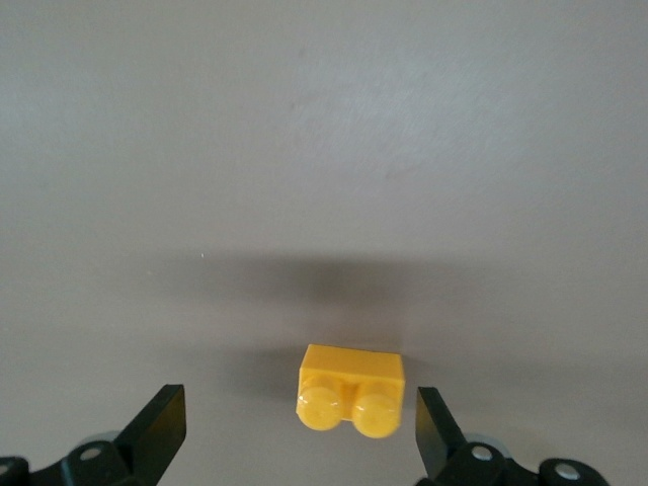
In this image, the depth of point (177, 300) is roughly 10.6 inches.
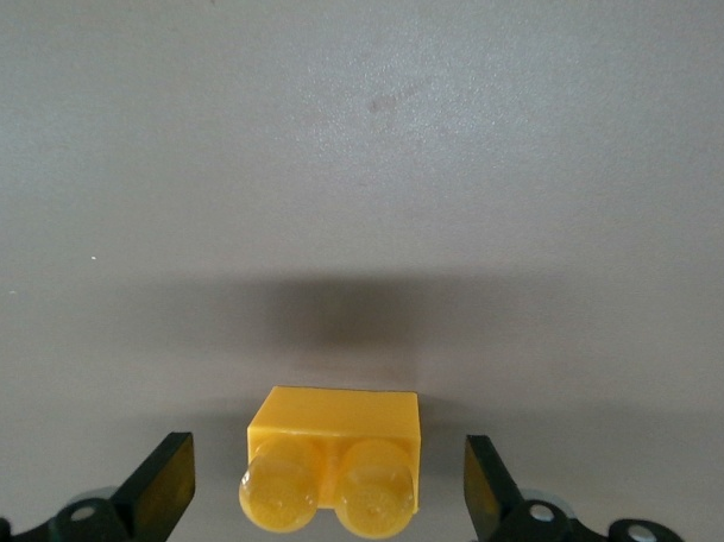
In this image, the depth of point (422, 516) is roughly 7.9 inches.
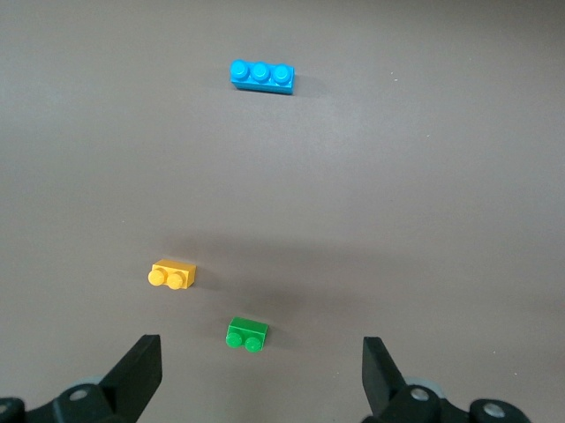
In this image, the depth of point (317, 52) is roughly 21.3 inches.
